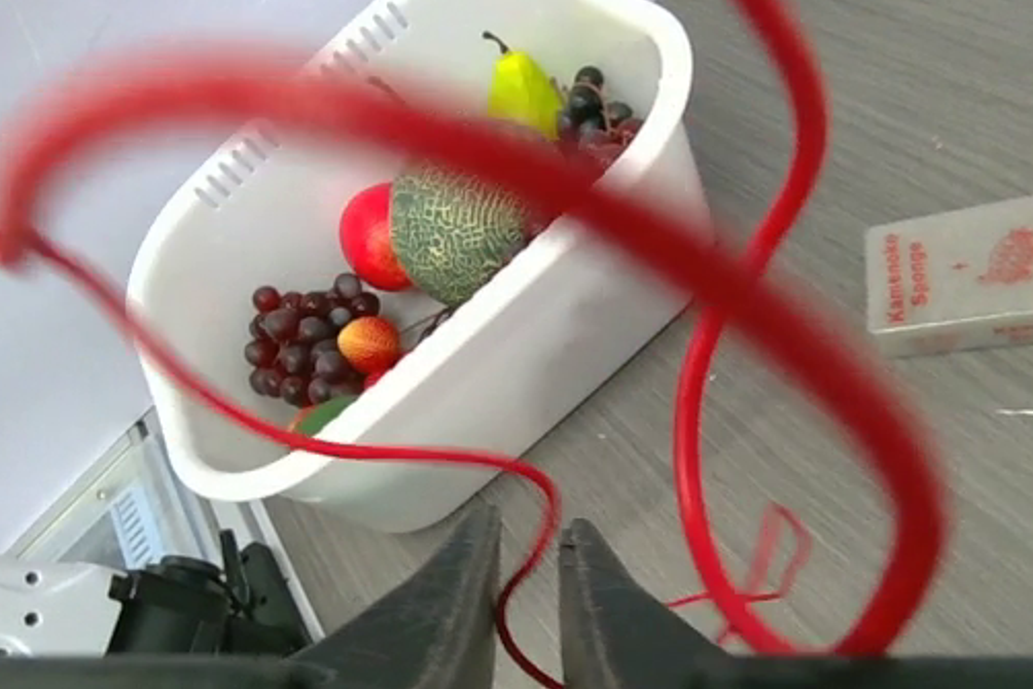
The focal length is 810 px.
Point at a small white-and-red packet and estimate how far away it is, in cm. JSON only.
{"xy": [1019, 272], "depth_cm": 38.2}
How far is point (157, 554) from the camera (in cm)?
62.2
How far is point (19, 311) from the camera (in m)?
0.598
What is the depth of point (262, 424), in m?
0.521
